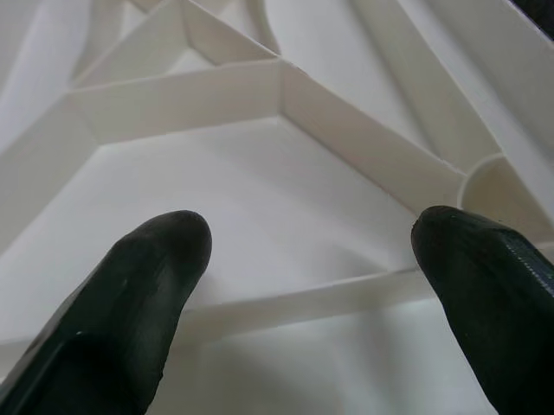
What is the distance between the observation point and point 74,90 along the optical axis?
148 mm

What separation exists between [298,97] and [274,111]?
0.049 feet

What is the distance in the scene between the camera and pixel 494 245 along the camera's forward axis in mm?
67

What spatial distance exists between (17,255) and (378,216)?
0.458ft

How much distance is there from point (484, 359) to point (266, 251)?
7.6 centimetres

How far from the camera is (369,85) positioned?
0.180 meters

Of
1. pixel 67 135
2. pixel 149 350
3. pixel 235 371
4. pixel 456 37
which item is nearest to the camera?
pixel 149 350

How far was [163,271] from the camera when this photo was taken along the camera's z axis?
7.0 cm

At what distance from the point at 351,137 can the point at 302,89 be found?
3.2cm

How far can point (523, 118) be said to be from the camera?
16.7cm

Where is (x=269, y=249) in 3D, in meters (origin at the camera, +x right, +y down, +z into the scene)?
(-0.004, 0.015, 0.129)

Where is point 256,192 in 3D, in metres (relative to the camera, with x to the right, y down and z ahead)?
(-0.010, -0.006, 0.146)

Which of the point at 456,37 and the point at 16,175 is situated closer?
the point at 16,175

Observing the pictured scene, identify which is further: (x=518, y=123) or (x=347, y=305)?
(x=518, y=123)

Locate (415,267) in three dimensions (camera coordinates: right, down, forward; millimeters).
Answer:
(45, 20, 115)

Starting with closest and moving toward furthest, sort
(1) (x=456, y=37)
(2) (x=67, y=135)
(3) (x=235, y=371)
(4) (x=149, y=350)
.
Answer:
(4) (x=149, y=350) < (3) (x=235, y=371) < (2) (x=67, y=135) < (1) (x=456, y=37)

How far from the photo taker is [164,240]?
0.076m

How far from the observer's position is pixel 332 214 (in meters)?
0.138

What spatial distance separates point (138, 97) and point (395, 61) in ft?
0.428

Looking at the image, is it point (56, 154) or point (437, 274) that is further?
point (56, 154)

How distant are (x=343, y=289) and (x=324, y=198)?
43 mm

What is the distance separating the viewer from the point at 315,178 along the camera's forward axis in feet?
0.488

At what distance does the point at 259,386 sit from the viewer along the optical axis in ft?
0.352
